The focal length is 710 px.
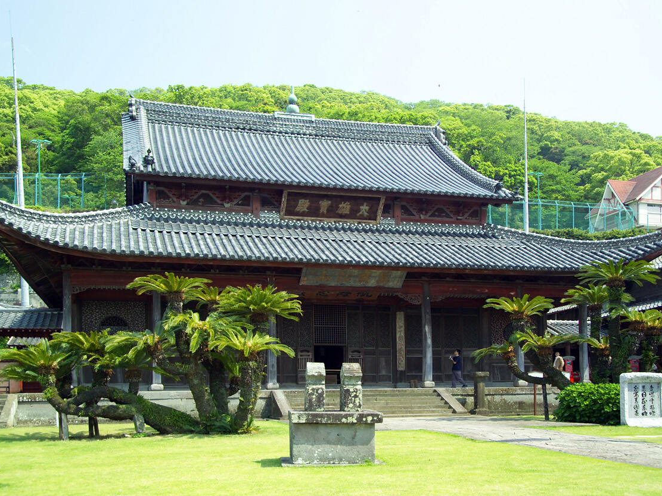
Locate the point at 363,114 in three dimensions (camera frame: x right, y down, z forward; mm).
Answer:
(3182, -13197, 70171)

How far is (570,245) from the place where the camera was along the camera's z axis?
26.4 m

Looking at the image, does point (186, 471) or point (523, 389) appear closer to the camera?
point (186, 471)

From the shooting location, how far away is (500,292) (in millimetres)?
24687

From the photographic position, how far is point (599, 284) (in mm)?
19959

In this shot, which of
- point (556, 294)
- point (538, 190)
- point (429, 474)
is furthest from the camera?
point (538, 190)

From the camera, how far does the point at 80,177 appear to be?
58.2m

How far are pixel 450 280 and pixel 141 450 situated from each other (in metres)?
14.1

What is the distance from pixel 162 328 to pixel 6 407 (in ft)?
23.5

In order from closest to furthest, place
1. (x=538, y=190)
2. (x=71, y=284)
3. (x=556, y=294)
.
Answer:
(x=71, y=284), (x=556, y=294), (x=538, y=190)

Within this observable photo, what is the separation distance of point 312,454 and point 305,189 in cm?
1600

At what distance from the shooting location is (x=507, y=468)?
9.57 meters

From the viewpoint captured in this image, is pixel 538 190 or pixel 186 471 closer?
pixel 186 471

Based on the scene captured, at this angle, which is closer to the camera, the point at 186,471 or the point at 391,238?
the point at 186,471

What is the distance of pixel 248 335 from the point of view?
15.2 m

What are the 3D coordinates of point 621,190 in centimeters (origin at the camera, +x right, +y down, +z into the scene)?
(2701, -537, 6579)

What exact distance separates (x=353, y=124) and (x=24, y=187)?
32.0m

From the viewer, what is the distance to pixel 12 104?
73.4m

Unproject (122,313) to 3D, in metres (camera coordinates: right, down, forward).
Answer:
(-6.69, 2.10, 22.82)

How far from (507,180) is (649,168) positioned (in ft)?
66.8

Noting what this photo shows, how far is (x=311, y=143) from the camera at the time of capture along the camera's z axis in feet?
101

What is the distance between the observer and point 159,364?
15114 millimetres

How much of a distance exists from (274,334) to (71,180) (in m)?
37.0
